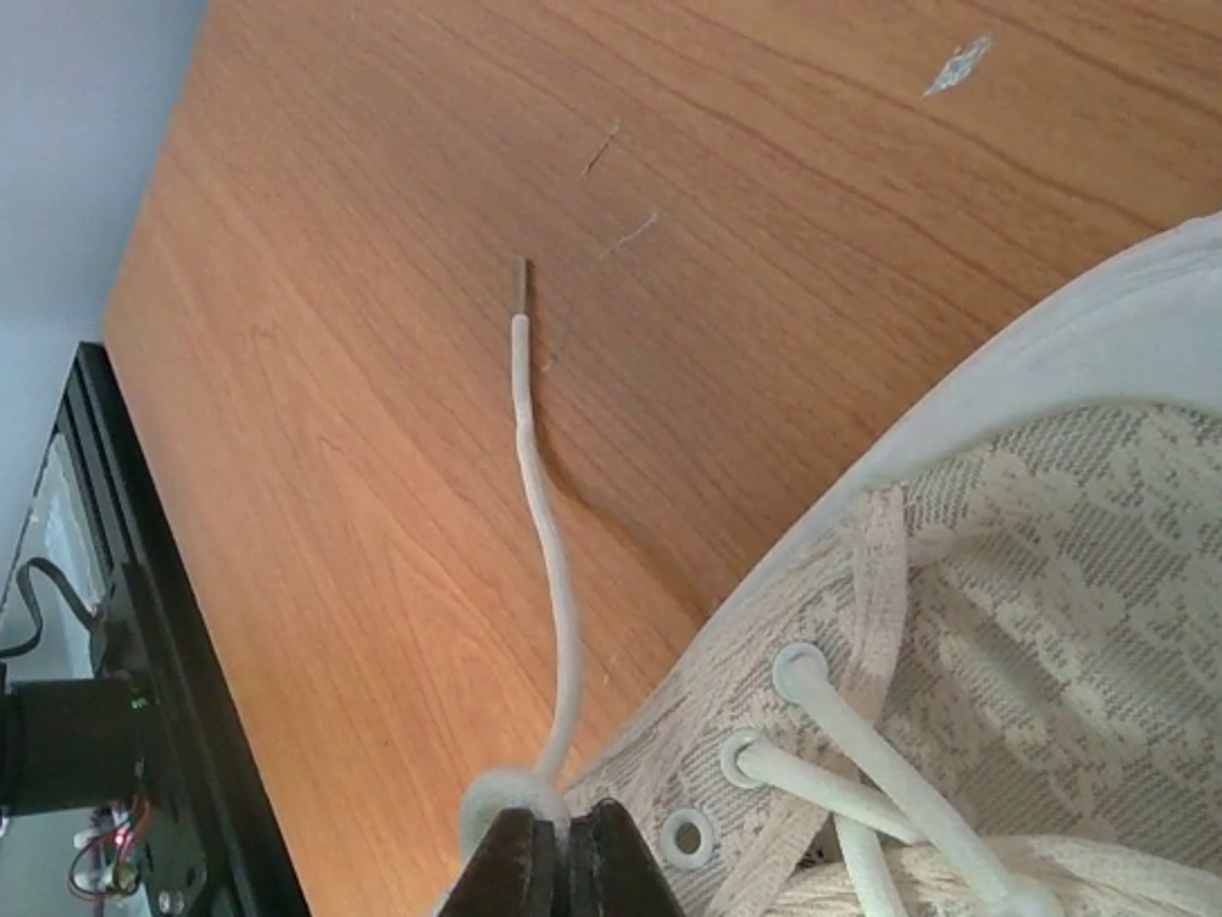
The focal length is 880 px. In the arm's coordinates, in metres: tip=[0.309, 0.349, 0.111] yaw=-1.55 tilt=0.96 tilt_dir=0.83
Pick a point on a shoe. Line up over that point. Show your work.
Shoe: at (872, 870)
Where the gripper would land: (790, 808)
Error right in the picture: about 0.011 m
Error up in the picture: about -0.006 m
Picture right, in the arm's axes = (cos(yaw), sin(yaw)) = (cos(-1.55), sin(-1.55)) = (0.021, -1.000)
Picture up, in the arm's axes = (-sin(yaw), cos(yaw)) = (1.000, 0.021)
Move = error right * picture right + error up * picture up = 0.011 * (0.021, -1.000) + (-0.006) * (1.000, 0.021) = (-0.006, -0.011) m
Target = tip + move = (0.309, 0.349) + (-0.006, -0.011) = (0.303, 0.338) m
Distance to move = sqrt((-0.006)^2 + (-0.011)^2) = 0.013 m
Already lined up (within 0.02 m)? 0.013 < 0.02, so yes
